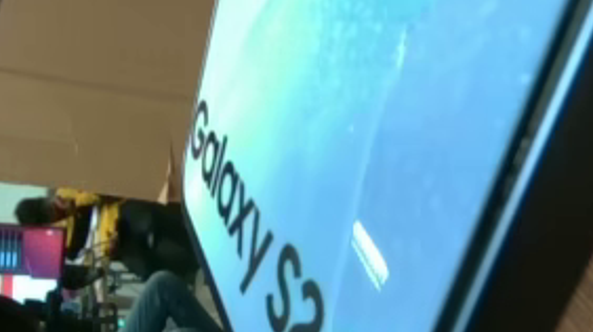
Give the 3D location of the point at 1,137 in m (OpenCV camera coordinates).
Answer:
(-0.371, -0.035, 0.833)

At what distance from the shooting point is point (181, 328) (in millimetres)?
1949

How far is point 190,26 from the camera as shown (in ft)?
2.69

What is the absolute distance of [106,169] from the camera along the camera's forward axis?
0.88 m

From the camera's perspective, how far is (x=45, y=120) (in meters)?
0.83

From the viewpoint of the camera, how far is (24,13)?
77.8 cm

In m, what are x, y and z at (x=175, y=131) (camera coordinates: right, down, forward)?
(-0.156, -0.043, 0.873)

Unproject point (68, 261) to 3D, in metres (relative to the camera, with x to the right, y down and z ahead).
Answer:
(-1.140, 0.478, 3.301)

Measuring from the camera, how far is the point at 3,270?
3.21 m

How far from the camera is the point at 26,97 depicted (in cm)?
81.8

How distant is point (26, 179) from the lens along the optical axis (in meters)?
0.86

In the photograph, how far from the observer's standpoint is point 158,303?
2.05 metres
